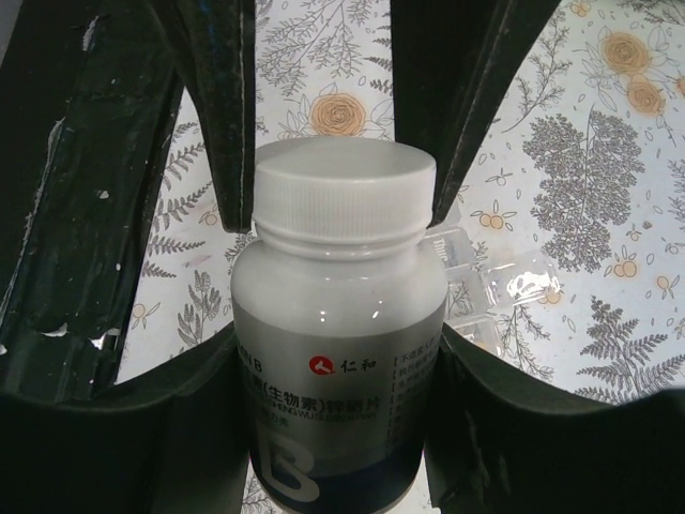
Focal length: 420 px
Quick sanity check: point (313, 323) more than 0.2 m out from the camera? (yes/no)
No
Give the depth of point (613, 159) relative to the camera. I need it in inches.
About 12.0 in.
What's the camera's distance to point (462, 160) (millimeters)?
About 90 mm from the camera.
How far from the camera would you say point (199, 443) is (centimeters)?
It's 8.0 cm away.
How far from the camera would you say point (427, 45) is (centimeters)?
Around 9.2 cm.
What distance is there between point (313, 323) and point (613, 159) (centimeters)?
Roughly 31.7 cm.
